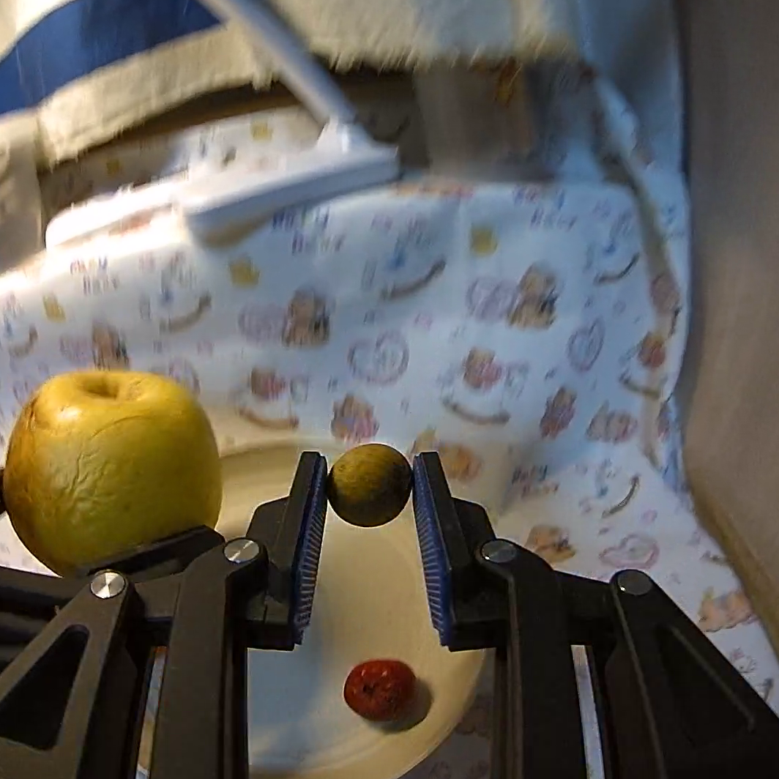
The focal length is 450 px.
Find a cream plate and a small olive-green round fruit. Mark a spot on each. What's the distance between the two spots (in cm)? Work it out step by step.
Cream plate: pixel (302, 729), depth ≈ 13.0 cm
Small olive-green round fruit: pixel (370, 478), depth ≈ 11.6 cm
Difference across the image ≈ 12.0 cm
Depth difference = 13.0 − 11.6 = 1.4 cm
Straight-line distance = √(difference across the image² + depth difference²) = √(12.0² + 1.4²) = 12.1 cm
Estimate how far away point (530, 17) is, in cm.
13.1
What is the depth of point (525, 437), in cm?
25.4
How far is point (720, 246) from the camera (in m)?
0.191
